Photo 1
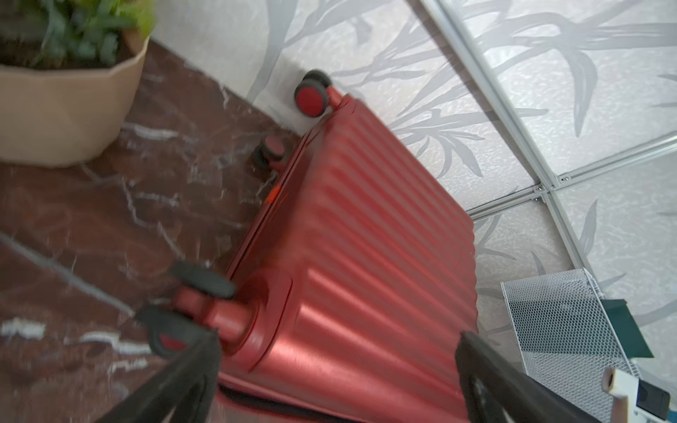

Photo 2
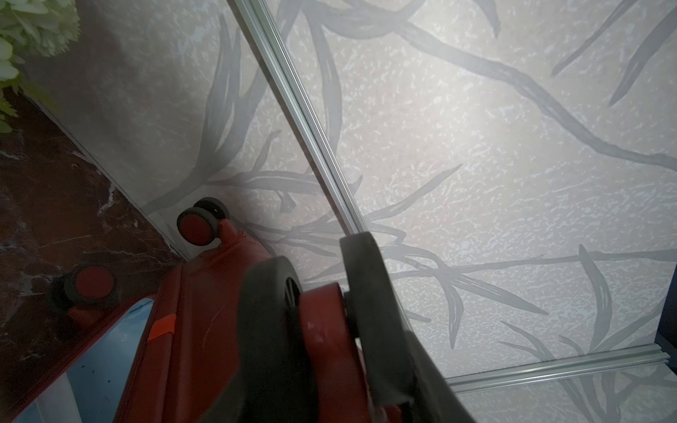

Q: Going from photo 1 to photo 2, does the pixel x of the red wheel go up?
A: no
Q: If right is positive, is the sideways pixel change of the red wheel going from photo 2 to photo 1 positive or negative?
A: positive
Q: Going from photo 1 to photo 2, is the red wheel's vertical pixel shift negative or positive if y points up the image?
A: negative
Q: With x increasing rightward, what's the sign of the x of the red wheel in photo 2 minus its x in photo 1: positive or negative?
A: negative
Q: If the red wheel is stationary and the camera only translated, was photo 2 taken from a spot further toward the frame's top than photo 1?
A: yes
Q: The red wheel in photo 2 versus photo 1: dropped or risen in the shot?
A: dropped
